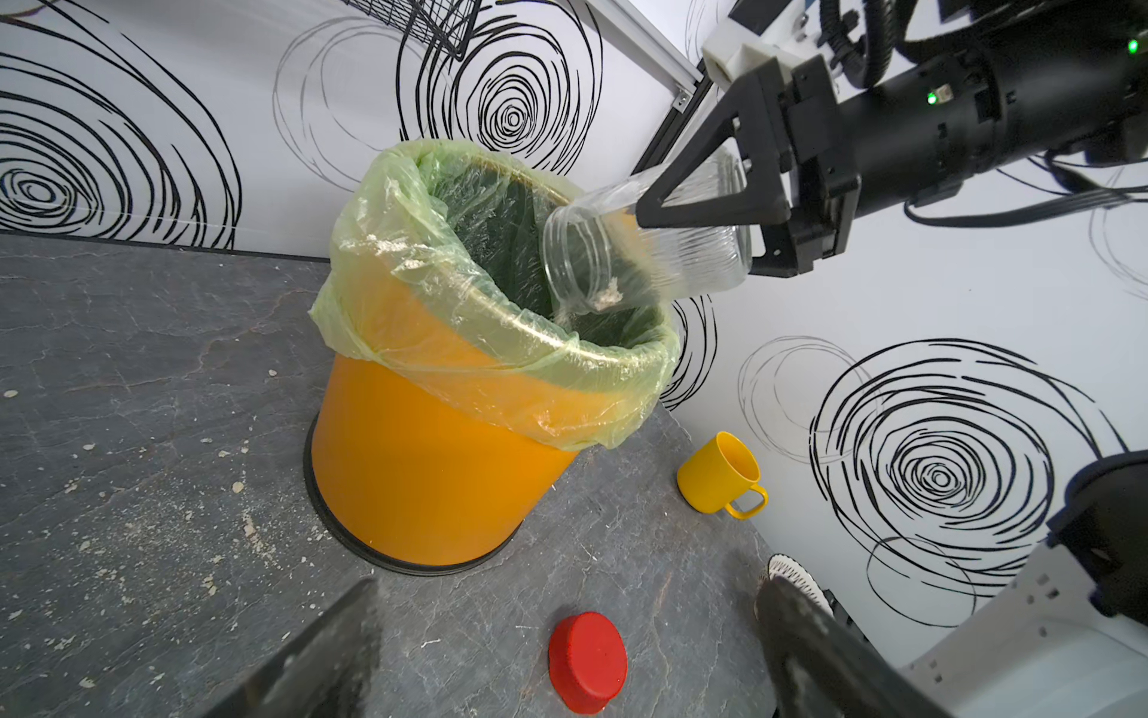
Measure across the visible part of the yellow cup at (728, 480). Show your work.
Physical size ≈ 11.3 cm
Endpoints: (695, 509), (754, 458)
Apparent size = sqrt((754 - 695)^2 + (509 - 458)^2) = 78 px
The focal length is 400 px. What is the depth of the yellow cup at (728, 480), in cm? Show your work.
Distance from the camera = focal length * physical size / apparent size = 400 * 11.3 / 78 = 57.9 cm
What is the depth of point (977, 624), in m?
0.294
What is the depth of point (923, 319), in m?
0.551
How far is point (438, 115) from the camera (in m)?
0.536
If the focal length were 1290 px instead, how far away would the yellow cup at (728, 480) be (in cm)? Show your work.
Distance from the camera = focal length * physical size / apparent size = 1290 * 11.3 / 78 = 186.9 cm
